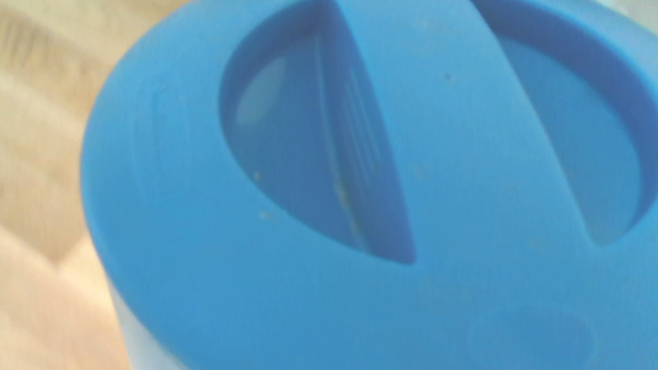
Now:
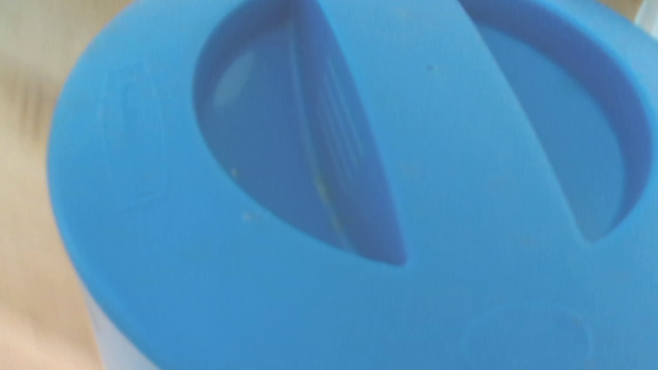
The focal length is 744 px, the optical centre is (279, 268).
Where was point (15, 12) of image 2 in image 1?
out of view
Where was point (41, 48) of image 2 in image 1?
out of view
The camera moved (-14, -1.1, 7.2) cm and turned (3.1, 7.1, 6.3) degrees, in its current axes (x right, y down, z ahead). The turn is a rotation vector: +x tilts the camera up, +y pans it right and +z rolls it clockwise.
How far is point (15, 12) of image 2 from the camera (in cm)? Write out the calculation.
In image 1: out of view, so can't triangulate
Estimated depth ≈ 53.9 cm
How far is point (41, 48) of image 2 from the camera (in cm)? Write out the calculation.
In image 1: out of view, so can't triangulate
Estimated depth ≈ 52.7 cm
